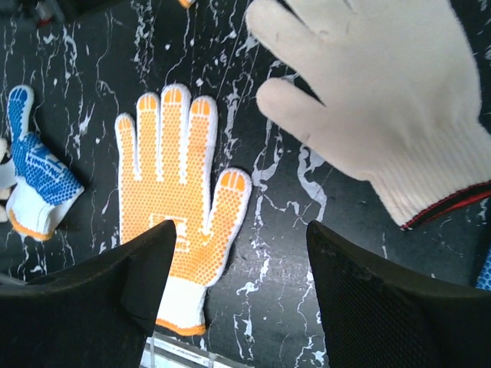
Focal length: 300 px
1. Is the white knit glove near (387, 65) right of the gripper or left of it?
Right.
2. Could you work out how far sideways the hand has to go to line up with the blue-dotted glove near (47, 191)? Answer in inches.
Left: 8.5 in.
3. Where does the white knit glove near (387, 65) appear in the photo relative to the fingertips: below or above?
Above.
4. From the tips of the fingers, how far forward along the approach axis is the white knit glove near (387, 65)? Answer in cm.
About 11.5 cm.
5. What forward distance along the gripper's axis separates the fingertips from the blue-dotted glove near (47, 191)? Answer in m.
About 0.125 m.
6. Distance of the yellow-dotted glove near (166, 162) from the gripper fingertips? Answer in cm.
About 15.7 cm.
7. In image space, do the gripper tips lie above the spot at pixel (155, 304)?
Yes.
